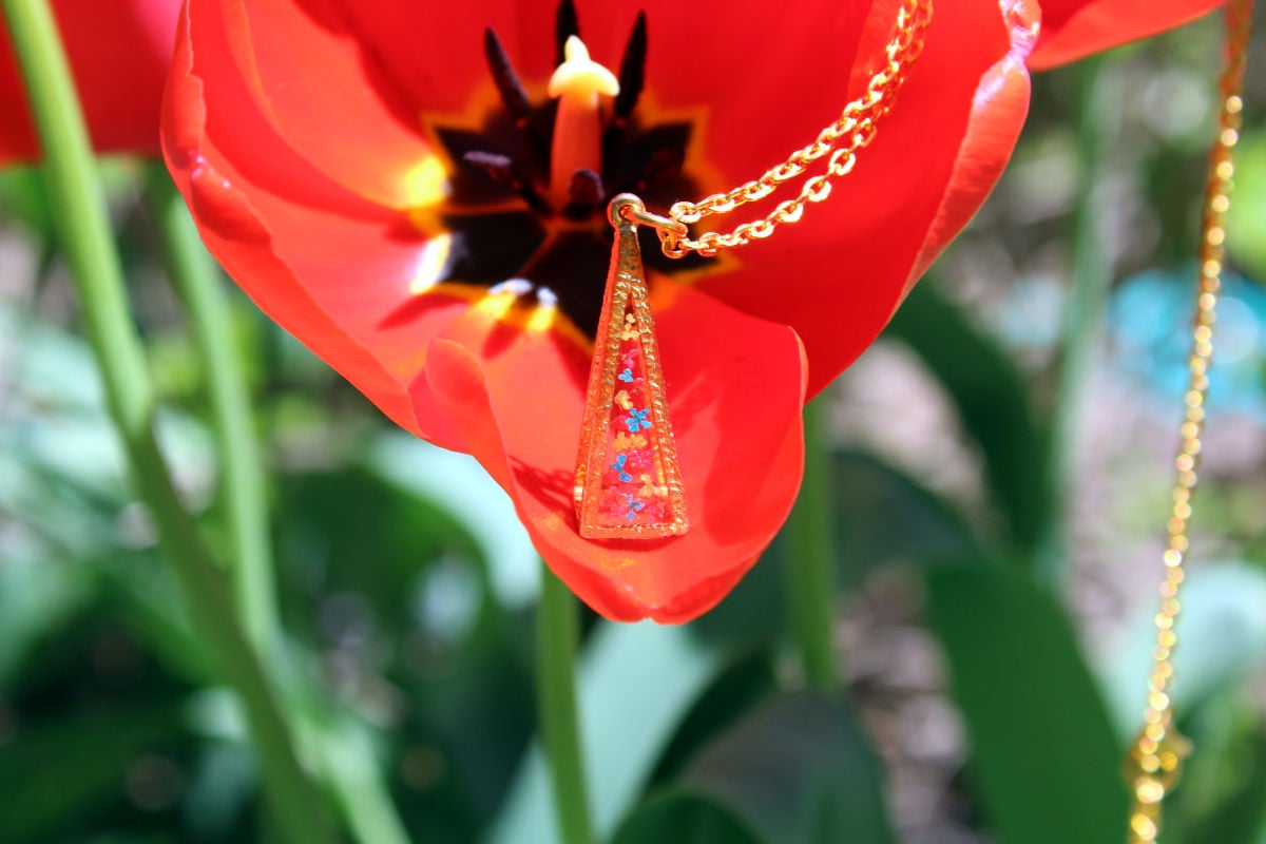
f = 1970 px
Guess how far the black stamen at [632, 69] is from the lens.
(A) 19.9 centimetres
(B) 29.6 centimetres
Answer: (A) 19.9 centimetres
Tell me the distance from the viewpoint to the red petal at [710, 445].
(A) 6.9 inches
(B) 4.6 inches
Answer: (A) 6.9 inches
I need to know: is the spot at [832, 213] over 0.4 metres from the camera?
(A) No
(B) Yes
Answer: (A) No
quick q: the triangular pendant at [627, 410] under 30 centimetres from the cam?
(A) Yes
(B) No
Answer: (A) Yes
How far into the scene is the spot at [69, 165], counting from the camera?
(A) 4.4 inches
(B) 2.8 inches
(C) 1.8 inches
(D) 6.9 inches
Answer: (D) 6.9 inches
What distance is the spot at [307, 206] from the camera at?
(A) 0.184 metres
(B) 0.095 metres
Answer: (A) 0.184 metres
